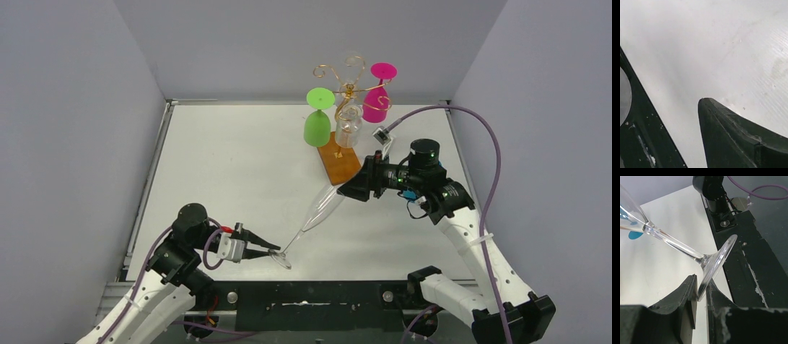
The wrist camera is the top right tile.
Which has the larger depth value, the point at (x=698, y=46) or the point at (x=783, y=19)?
the point at (x=698, y=46)
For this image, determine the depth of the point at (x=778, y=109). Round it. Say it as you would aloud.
fifteen inches
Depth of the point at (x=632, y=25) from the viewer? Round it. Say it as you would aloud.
twenty-three inches
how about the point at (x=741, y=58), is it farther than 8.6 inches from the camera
yes
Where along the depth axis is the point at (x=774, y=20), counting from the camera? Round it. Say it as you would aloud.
sixteen inches
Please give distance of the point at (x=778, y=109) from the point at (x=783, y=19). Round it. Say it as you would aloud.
six inches
